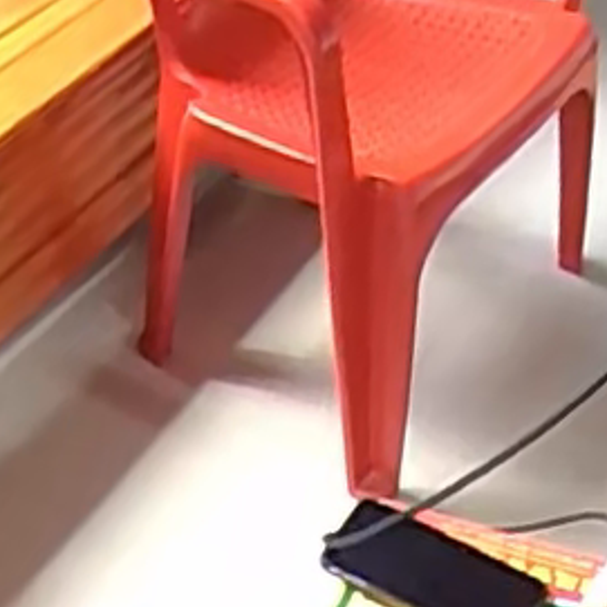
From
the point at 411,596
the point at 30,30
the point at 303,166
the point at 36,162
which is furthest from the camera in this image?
the point at 30,30

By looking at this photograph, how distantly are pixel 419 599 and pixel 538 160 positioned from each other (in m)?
0.687

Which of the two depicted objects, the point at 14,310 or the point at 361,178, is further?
the point at 14,310

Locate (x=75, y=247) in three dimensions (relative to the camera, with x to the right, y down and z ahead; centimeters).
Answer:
(-24.5, -6.0, 143.7)

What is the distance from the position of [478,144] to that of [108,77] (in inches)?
17.90

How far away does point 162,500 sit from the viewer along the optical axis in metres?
1.439

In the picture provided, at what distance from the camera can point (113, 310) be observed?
1.607 m

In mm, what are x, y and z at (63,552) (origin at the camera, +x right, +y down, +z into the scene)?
(-251, 260, 1409)

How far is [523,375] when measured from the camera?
1486 millimetres

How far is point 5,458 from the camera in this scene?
1.432 metres

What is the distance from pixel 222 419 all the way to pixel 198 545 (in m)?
0.141

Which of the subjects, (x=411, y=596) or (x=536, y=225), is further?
(x=536, y=225)

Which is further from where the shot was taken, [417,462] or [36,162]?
[417,462]

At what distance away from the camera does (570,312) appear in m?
1.519

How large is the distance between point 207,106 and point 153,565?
48.6 centimetres

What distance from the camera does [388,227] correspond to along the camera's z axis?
47.39 inches

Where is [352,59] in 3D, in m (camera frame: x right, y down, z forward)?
(0.051, -0.253, 1.384)

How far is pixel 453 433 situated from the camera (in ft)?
5.036

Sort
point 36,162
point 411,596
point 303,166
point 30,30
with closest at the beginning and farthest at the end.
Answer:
1. point 411,596
2. point 303,166
3. point 36,162
4. point 30,30

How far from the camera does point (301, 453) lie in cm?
144.3

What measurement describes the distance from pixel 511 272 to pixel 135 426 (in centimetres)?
51.8

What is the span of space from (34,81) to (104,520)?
46.9 centimetres

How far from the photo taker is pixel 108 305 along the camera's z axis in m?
1.604
